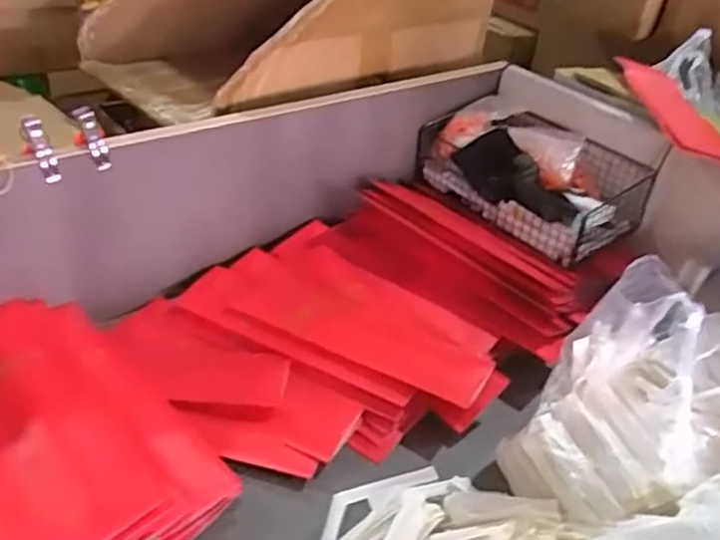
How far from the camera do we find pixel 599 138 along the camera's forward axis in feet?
2.968

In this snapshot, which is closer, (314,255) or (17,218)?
(17,218)

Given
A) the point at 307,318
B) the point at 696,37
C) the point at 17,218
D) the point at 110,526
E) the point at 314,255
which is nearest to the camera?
the point at 110,526

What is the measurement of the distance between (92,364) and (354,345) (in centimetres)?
25.1

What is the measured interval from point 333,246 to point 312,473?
0.294 m

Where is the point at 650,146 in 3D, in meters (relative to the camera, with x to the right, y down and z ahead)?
(0.366, -0.155, 0.855)

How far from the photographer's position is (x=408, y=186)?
92.7cm

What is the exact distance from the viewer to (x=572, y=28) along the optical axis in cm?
191.6

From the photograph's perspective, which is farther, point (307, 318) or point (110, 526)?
point (307, 318)

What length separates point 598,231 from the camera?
32.06 inches

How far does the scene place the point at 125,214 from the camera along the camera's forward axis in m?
0.689

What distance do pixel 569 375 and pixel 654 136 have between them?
0.425 meters

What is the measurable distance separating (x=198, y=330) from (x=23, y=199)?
0.697 feet

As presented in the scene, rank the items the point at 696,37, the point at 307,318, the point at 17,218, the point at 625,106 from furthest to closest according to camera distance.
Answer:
the point at 696,37 > the point at 625,106 > the point at 307,318 > the point at 17,218

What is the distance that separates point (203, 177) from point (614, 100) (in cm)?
54.1

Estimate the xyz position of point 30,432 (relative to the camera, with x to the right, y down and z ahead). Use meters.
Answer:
(-0.267, 0.132, 0.551)

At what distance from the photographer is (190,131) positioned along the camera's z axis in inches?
27.04

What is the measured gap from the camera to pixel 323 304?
733 millimetres

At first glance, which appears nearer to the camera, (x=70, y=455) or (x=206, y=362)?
(x=70, y=455)

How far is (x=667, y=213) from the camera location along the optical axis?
0.842m

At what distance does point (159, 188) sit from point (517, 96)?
20.63 inches

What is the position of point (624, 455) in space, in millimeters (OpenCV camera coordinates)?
(205, 144, 526)

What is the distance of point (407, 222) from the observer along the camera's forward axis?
2.707ft
